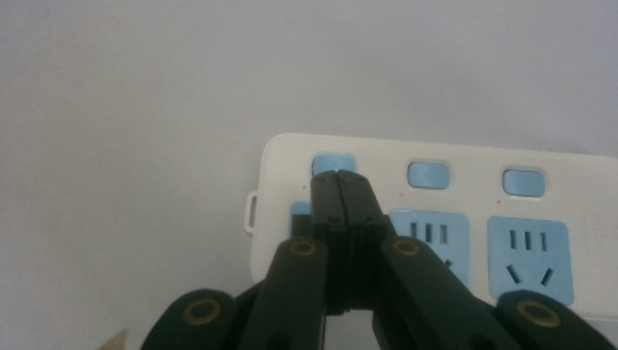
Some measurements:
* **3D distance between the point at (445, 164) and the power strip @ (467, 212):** 2.2cm
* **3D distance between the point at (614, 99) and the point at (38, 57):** 33.0cm
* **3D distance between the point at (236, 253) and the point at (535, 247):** 13.4cm
